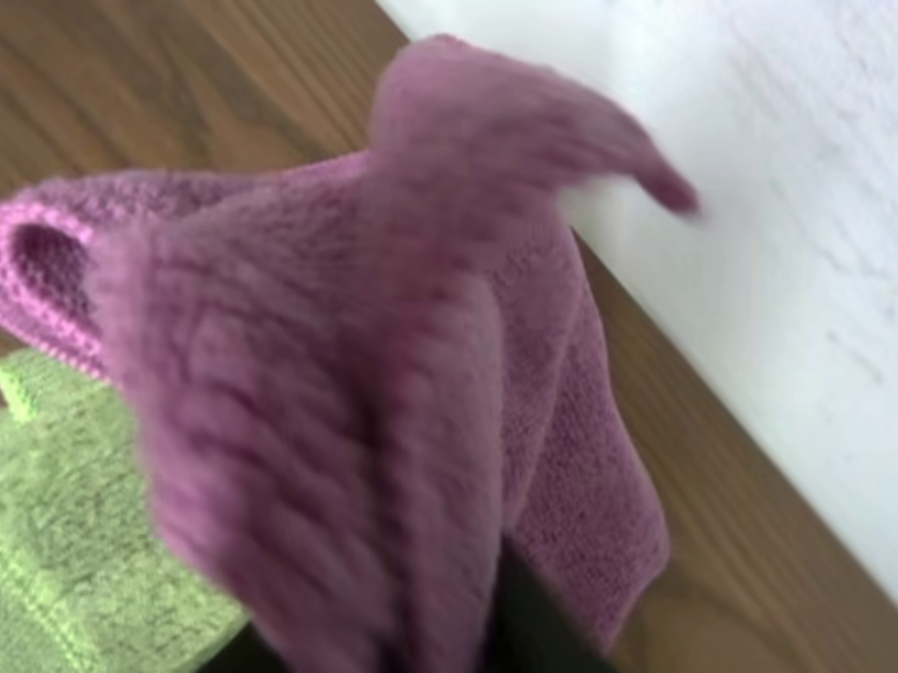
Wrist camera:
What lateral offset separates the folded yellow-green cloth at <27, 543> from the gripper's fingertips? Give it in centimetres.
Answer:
left: 8.1 centimetres
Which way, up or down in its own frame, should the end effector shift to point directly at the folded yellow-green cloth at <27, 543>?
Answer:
down
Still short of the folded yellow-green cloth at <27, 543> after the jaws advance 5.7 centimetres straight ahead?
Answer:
no
